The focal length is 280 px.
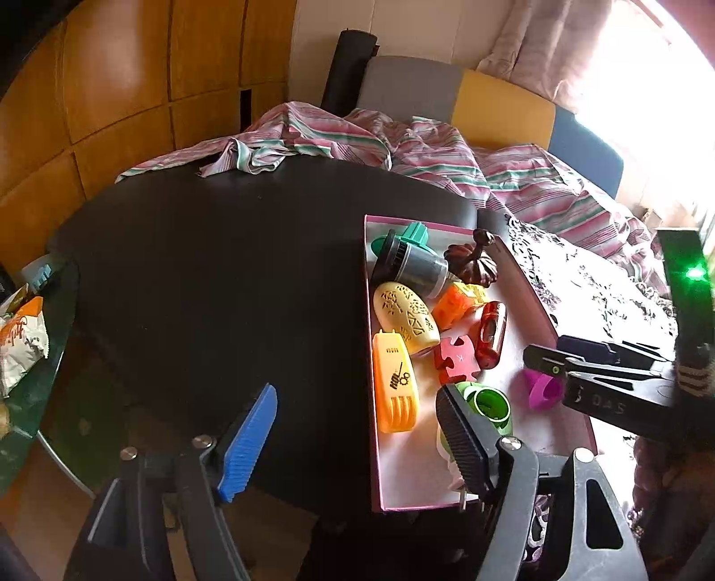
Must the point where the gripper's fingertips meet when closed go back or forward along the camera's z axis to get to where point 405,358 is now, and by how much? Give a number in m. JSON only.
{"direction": "forward", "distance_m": 0.056}

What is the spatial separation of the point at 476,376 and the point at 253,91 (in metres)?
1.368

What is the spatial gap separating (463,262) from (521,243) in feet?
0.726

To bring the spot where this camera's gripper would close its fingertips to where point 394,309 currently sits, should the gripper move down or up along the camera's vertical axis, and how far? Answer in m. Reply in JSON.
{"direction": "up", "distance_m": 0.038}

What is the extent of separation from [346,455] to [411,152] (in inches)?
28.57

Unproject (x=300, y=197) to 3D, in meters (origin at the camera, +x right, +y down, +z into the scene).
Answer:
(-0.087, -0.184, 0.405)

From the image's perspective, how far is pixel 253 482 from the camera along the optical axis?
0.497 ft

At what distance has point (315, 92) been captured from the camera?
42.78 inches

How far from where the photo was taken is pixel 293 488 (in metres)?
0.153

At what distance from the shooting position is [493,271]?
26.4cm

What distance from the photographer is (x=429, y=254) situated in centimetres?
25.2

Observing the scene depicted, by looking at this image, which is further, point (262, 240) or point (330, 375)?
point (262, 240)

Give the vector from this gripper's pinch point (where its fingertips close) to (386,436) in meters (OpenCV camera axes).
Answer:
(0.022, 0.051, 0.046)

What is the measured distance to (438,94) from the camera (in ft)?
2.429

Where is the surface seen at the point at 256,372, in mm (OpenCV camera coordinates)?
(-79, 48, 208)

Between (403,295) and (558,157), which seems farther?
(558,157)

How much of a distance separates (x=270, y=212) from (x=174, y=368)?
0.261 meters

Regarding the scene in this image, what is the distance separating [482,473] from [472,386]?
11.2 centimetres

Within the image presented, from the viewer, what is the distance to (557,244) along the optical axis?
43.2 cm

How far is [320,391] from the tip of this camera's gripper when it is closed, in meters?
0.082

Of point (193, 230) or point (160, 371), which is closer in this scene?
point (160, 371)

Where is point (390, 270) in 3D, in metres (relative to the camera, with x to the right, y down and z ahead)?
(0.031, -0.038, 0.239)

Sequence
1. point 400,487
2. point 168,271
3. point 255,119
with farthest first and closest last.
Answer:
point 255,119 > point 168,271 > point 400,487

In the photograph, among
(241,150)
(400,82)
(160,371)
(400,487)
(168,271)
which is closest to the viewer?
(400,487)

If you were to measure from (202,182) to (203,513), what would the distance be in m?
0.562

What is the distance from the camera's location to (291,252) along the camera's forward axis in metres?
0.310

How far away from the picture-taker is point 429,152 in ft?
2.075
